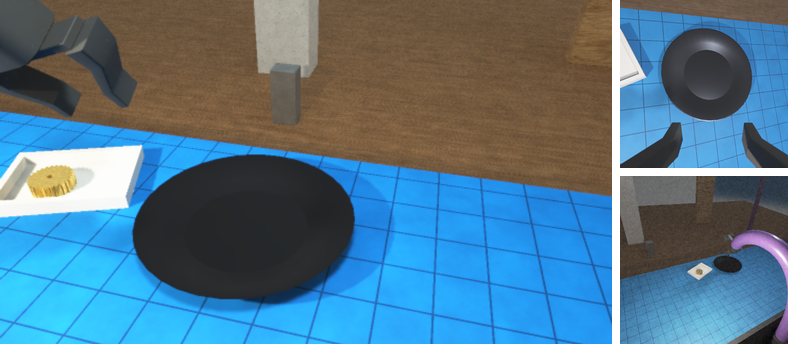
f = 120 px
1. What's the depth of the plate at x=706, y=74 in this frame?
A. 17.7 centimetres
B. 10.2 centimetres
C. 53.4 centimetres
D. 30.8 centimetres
D. 30.8 centimetres
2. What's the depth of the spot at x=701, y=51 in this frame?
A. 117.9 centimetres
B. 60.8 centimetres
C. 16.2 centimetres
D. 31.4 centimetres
D. 31.4 centimetres
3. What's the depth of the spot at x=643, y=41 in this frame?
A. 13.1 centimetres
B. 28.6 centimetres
B. 28.6 centimetres
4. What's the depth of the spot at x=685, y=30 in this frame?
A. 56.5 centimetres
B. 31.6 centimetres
B. 31.6 centimetres
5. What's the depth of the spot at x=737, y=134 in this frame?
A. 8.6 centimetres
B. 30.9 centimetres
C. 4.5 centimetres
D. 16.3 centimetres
B. 30.9 centimetres
